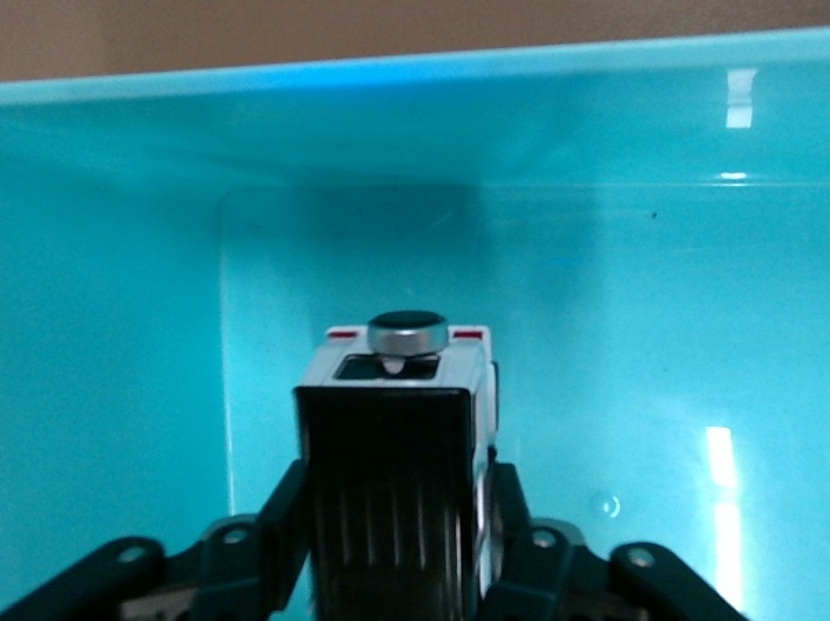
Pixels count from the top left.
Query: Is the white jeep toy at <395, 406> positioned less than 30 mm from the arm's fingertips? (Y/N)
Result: N.
